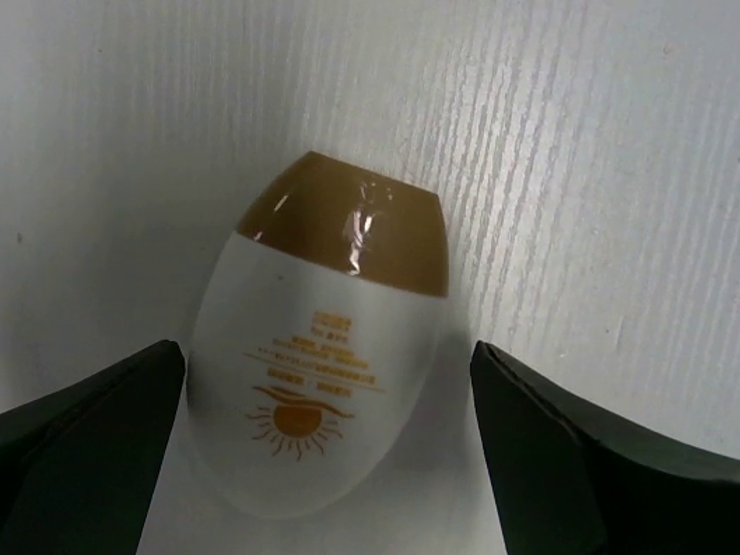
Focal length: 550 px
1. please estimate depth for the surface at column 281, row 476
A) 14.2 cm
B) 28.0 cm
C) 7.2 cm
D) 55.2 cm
A
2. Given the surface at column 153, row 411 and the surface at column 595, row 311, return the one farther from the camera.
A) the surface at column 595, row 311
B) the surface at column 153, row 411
A
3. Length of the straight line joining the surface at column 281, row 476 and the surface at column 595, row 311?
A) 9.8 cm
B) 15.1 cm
A
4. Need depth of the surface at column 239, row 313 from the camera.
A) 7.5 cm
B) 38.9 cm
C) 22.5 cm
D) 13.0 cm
D
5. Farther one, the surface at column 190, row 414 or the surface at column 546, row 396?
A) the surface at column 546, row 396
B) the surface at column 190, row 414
B
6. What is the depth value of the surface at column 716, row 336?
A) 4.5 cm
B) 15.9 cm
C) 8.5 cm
B
